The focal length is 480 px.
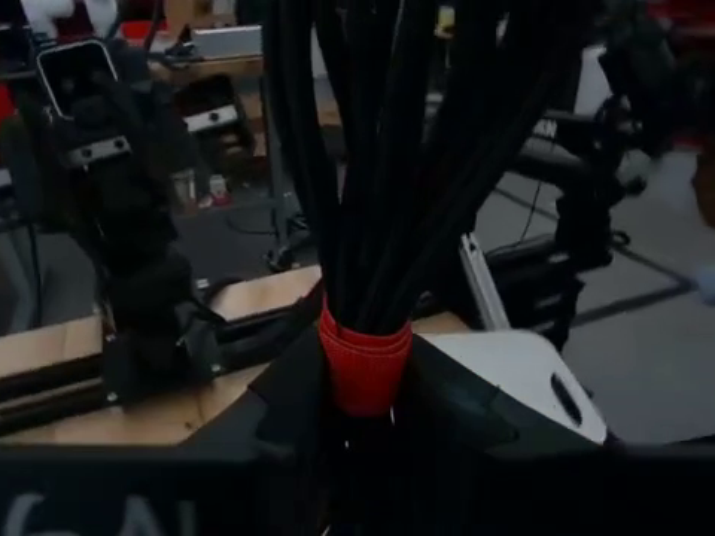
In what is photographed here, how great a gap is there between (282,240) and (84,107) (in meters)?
2.251

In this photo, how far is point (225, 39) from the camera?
6.581 feet

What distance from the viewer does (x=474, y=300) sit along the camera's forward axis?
0.595 meters

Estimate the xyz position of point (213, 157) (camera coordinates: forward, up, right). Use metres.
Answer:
(0.326, 0.076, -0.099)

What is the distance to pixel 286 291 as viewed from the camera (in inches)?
27.01

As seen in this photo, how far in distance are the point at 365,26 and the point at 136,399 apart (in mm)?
506

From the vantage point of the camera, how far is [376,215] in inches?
3.18

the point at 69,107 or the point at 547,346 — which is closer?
the point at 69,107

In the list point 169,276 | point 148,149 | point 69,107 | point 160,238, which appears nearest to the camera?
point 148,149

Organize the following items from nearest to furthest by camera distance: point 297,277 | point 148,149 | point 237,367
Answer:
point 148,149
point 237,367
point 297,277

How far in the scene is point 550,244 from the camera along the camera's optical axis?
2.507ft

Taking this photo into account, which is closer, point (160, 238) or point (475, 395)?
point (475, 395)

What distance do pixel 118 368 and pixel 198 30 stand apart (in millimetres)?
1924

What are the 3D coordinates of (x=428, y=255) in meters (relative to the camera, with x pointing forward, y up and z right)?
(0.084, 0.002, 0.012)

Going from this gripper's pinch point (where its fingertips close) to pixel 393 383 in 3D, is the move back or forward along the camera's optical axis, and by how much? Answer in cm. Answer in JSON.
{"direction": "back", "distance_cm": 2.1}

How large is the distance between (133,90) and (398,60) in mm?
272

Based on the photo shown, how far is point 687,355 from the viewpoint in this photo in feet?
6.218

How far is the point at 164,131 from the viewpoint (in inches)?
11.24

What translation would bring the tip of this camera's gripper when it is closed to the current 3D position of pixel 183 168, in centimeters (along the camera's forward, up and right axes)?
(18.1, 8.1, -10.9)

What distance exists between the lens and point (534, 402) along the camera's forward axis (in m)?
0.440

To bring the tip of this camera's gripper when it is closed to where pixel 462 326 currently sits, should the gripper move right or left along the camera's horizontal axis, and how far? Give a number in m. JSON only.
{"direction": "right", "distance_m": 0.129}

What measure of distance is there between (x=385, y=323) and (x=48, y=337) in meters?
0.646

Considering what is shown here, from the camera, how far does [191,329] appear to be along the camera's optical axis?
52.1 centimetres

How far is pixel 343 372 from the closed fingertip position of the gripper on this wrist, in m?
0.024

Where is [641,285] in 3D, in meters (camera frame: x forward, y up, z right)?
(2.340, -0.081, 1.317)

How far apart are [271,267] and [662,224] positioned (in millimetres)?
2296
